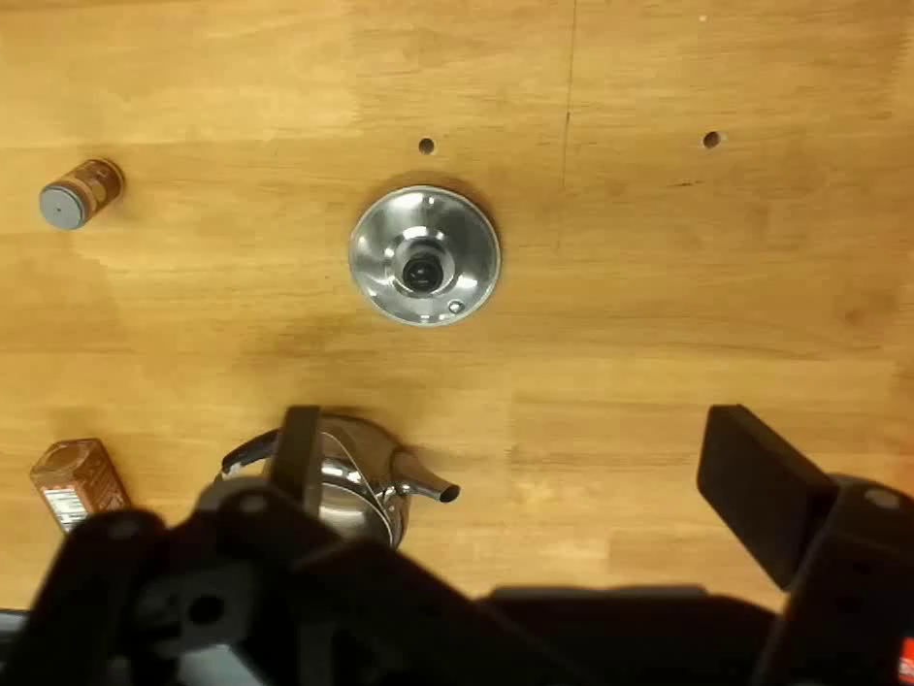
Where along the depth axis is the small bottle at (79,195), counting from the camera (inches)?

About 16.0 in from the camera.

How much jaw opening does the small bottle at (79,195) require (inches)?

1.2 in wide.

